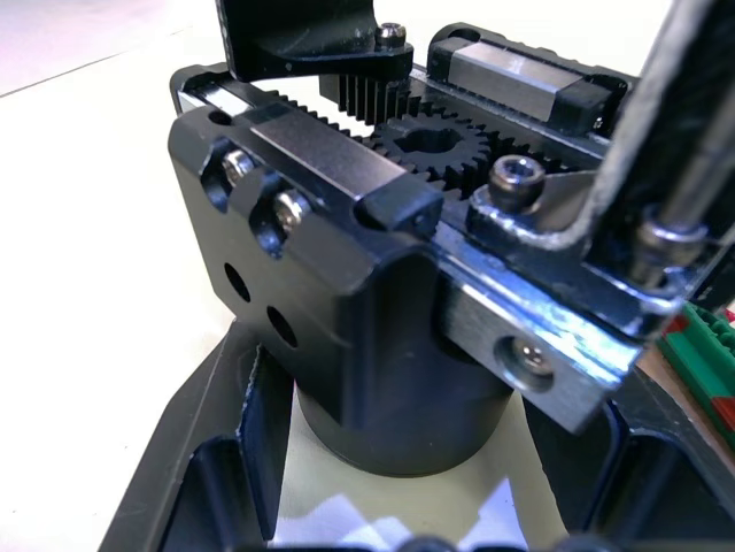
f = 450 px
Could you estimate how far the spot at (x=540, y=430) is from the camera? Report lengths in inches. About 3.1 inches from the camera.
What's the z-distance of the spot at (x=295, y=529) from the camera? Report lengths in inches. 3.3 inches or so.
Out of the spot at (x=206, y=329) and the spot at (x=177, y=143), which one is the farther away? The spot at (x=206, y=329) is the farther one.
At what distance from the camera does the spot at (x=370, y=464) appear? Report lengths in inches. Close to 3.4 inches.
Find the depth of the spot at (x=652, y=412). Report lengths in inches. I'd estimate 2.4 inches.
